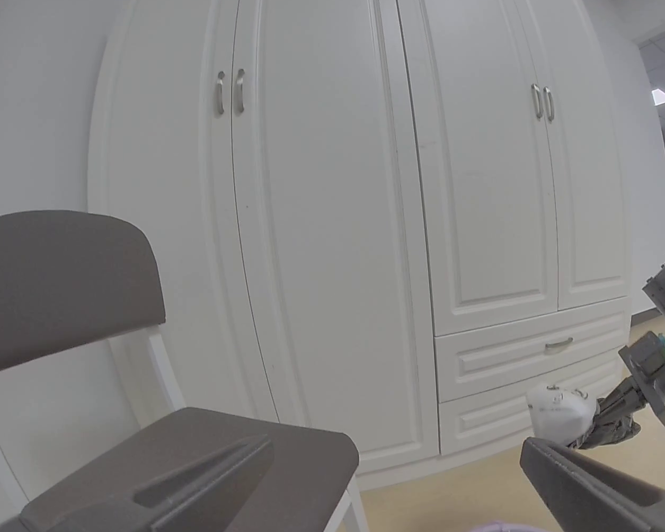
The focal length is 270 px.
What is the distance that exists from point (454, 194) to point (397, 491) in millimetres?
809

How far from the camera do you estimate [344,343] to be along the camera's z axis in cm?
59.9

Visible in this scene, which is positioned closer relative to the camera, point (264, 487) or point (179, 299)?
point (264, 487)

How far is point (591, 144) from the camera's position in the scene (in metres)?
0.584

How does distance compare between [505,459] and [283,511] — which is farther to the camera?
[505,459]

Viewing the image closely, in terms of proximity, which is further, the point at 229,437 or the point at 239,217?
the point at 239,217

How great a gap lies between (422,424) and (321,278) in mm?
455

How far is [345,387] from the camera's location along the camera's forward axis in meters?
0.602

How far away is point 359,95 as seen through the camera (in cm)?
57.7

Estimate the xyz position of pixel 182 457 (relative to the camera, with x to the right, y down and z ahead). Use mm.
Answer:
(-213, 240, 298)

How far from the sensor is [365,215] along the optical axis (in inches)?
23.15

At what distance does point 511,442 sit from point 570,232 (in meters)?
0.677

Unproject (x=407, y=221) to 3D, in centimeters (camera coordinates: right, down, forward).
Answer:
(16.1, -10.1, 58.9)

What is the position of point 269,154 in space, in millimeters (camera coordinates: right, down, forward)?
(-137, -235, 581)

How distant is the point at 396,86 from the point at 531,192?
0.428 m

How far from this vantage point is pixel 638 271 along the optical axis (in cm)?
116.2

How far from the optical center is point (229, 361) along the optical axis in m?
0.598

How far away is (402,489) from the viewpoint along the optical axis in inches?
23.63

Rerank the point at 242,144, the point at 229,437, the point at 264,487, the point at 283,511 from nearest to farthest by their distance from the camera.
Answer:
the point at 283,511
the point at 264,487
the point at 229,437
the point at 242,144

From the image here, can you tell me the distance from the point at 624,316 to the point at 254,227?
1180mm

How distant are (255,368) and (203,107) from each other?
1.941ft

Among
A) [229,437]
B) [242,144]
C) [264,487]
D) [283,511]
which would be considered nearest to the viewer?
[283,511]

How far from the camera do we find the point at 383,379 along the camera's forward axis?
0.603 metres
